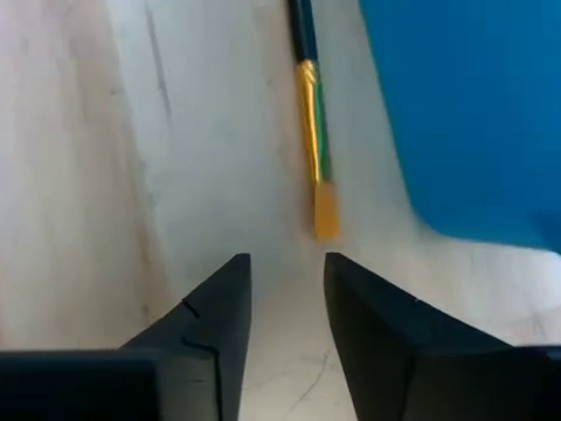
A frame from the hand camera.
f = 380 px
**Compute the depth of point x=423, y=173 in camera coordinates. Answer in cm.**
11.2 centimeters

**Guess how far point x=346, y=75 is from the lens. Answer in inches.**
5.0 inches

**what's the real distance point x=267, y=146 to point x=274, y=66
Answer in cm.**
2.7 centimeters

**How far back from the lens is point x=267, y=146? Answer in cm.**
11.8 centimeters

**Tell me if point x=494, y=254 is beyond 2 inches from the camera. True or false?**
True

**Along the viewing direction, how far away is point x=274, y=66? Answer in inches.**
4.8 inches

